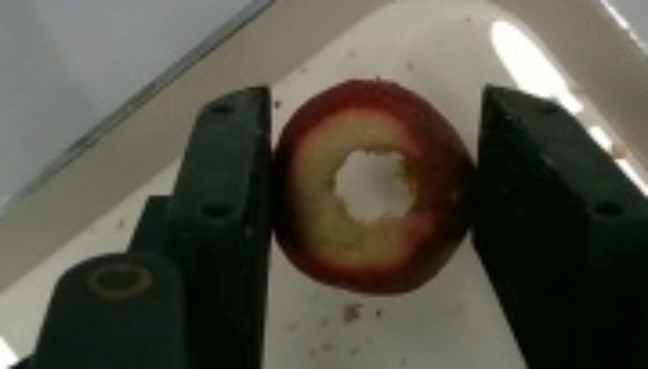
1. What depth would a depth sensor at the camera report for the point at (240,95)? (in cm) Reply in plain English.
It's roughly 11.5 centimeters from the lens.
2. nearer the camera? the point at (95,244) or the point at (309,150)
Reply in plain English.
The point at (309,150) is closer to the camera.
3. Let me know the depth of the point at (494,323). (in cm) Reply in plain English.
Close to 13.3 centimeters.
